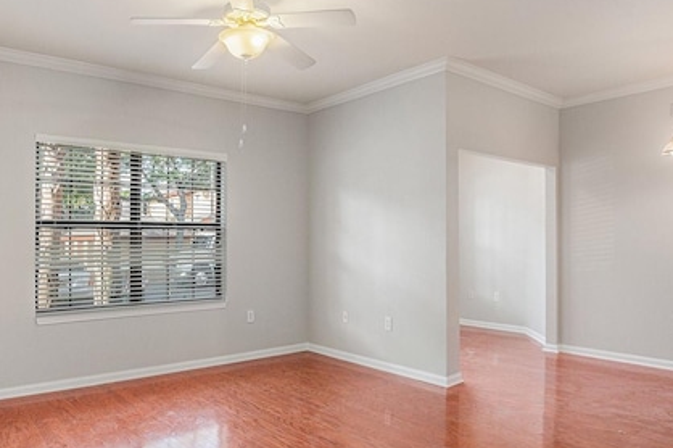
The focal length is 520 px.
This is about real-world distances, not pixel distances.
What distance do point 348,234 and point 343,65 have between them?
1.70 m

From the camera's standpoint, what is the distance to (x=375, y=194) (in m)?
5.11

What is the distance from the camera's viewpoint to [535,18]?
3671mm

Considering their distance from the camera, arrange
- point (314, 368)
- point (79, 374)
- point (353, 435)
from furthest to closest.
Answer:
point (314, 368) > point (79, 374) > point (353, 435)

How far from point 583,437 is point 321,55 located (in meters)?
3.32

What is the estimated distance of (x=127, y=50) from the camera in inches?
159

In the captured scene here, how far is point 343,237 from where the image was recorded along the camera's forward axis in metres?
5.45

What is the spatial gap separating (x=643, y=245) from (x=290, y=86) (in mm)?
3744

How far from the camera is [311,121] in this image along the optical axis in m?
5.89

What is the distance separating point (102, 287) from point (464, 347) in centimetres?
400

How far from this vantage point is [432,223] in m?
4.60

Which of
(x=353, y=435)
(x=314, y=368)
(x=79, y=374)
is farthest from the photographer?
(x=314, y=368)

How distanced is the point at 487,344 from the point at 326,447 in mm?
3713

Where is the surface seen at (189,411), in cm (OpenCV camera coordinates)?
(-107, 136, 367)

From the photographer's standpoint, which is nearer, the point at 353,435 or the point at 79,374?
the point at 353,435

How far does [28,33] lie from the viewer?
142 inches

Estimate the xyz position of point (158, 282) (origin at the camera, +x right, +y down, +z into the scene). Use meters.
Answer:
(-1.66, 0.55, 4.74)

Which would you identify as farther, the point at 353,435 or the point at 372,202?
the point at 372,202

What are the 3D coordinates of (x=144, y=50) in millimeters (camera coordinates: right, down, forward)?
(-1515, -1355, 4040)

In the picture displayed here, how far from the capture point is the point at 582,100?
18.8 ft

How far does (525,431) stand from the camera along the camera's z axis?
136 inches

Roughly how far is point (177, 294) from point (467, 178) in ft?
15.6
